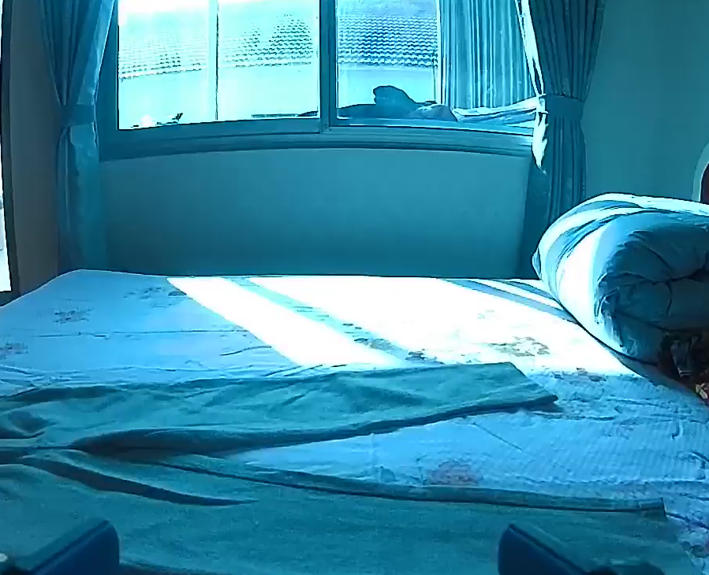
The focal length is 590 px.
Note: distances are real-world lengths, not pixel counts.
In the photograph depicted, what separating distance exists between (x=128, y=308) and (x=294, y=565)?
39.91 inches

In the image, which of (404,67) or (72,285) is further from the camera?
(404,67)

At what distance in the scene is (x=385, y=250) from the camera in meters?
2.07

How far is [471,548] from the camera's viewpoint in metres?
0.46

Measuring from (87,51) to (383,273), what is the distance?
4.394 feet

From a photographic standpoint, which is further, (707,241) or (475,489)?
(707,241)

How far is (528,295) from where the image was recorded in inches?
57.03

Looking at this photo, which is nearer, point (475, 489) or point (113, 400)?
point (475, 489)

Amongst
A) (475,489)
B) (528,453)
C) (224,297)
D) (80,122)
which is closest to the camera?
(475,489)

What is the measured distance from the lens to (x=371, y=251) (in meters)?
2.07

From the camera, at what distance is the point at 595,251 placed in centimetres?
104.9

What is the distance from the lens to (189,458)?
1.938 ft

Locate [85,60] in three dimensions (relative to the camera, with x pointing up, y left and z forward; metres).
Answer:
(0.848, 0.922, 1.826)

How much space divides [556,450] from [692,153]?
4.837ft

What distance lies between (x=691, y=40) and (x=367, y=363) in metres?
1.59

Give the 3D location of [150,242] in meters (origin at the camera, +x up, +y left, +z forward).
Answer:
(0.180, 0.732, 2.035)

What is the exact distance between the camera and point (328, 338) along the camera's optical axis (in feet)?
3.41

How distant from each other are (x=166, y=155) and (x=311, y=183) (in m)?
0.53

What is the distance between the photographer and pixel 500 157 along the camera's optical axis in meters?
2.05

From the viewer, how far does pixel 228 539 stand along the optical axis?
0.46 metres

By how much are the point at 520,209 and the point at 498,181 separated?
127 millimetres

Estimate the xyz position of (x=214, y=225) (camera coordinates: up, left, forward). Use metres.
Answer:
(0.228, 0.492, 2.038)

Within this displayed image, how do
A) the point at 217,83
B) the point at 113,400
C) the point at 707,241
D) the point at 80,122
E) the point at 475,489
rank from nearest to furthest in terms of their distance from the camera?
the point at 475,489 → the point at 113,400 → the point at 707,241 → the point at 80,122 → the point at 217,83
